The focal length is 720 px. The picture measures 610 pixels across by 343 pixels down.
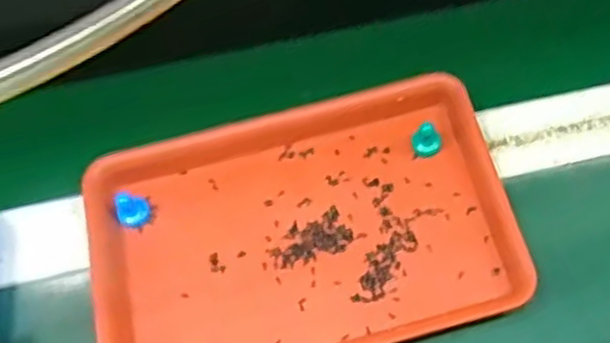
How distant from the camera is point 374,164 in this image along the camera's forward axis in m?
0.45

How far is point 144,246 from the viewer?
17.26 inches

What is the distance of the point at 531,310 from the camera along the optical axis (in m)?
0.38

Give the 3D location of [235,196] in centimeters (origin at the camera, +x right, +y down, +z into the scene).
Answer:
(-4.2, 1.6, 44.8)

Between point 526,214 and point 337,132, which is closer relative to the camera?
point 526,214

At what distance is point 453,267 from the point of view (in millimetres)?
405

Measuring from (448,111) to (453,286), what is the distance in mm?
113

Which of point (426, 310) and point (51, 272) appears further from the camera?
point (51, 272)

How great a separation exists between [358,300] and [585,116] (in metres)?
0.19

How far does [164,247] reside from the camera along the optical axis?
438mm

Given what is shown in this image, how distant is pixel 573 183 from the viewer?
1.353ft

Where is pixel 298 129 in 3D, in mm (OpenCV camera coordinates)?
(-4, -27, 467)

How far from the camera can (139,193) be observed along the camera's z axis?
17.94 inches

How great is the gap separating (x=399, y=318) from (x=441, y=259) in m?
0.04

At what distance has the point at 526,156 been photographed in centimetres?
43.4

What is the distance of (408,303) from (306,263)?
0.212 ft

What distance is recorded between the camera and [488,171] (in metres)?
0.41

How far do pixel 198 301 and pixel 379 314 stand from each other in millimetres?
105

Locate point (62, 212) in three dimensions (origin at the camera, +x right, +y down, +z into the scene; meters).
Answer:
(-0.149, 0.026, 0.468)

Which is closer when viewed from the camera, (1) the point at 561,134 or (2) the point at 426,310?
(2) the point at 426,310

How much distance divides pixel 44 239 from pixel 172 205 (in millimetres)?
80
